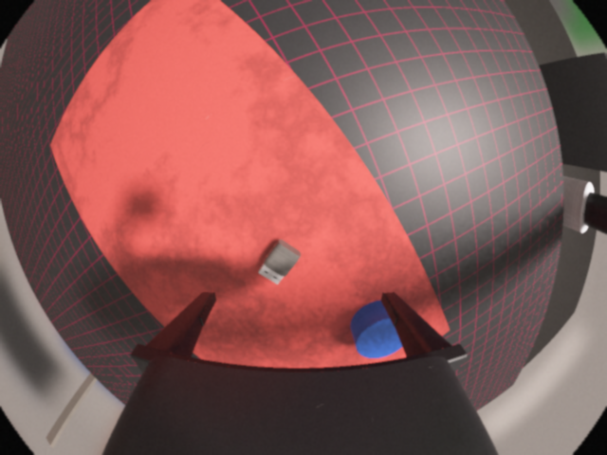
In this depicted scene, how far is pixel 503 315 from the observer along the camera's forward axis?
0.20m

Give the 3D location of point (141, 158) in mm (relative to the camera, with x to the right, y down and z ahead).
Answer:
(-134, -57, 140)

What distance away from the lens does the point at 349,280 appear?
6.76 inches

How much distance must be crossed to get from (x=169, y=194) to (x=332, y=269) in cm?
14.3

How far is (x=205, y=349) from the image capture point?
0.647ft

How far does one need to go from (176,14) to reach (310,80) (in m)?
0.14

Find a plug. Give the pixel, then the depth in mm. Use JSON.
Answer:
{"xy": [279, 261], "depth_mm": 153}

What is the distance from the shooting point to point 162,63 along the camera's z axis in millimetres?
117

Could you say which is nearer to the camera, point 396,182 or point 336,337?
point 396,182

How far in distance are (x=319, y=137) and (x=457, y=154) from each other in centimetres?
11.6

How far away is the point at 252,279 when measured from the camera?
0.17 meters

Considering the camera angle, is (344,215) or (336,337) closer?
(344,215)

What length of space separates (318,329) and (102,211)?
9.50 inches

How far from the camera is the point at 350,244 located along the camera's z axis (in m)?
0.16

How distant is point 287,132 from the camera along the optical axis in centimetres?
13.9

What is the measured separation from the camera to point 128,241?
0.527 ft

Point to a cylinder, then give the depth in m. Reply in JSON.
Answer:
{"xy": [374, 332], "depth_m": 0.156}

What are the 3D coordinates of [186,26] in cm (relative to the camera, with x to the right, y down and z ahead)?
(-9.7, -16.8, 10.7)

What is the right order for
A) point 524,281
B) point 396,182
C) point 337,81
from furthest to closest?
point 524,281, point 396,182, point 337,81
